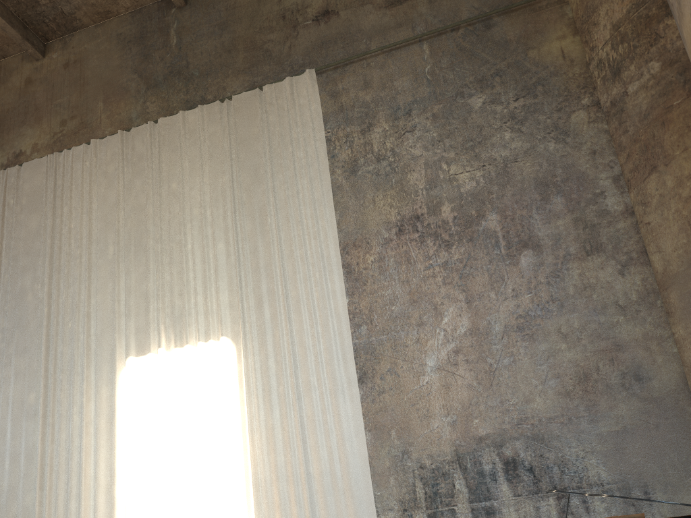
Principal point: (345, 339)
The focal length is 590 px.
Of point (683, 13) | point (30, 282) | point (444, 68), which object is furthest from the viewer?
point (30, 282)

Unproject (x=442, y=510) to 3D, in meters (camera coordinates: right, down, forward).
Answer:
(1.21, 2.14, 7.40)

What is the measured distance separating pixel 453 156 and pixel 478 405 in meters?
3.70

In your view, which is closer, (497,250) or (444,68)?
(497,250)

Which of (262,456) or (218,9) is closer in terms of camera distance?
(262,456)

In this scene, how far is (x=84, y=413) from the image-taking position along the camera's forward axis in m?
9.05

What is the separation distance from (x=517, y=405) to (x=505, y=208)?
2.77 metres

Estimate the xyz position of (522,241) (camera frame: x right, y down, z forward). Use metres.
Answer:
(2.40, -1.32, 8.04)

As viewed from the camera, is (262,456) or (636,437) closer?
(636,437)

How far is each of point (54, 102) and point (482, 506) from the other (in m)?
10.7

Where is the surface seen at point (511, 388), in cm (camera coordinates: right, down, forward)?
(211, 63, 756)

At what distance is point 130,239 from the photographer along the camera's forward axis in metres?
9.74

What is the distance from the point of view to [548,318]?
7669mm

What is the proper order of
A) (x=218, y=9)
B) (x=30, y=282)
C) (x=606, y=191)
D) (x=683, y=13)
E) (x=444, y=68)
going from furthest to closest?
1. (x=218, y=9)
2. (x=30, y=282)
3. (x=444, y=68)
4. (x=606, y=191)
5. (x=683, y=13)

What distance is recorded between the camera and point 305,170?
917 centimetres

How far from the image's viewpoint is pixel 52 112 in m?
11.4

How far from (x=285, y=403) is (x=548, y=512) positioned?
11.9ft

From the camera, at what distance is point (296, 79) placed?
9700 millimetres

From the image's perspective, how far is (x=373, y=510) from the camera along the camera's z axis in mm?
7509

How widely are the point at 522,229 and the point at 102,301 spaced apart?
6.57m

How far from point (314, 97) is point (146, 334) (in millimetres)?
4601

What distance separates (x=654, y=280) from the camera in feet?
24.4

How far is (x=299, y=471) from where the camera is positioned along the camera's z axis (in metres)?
7.88
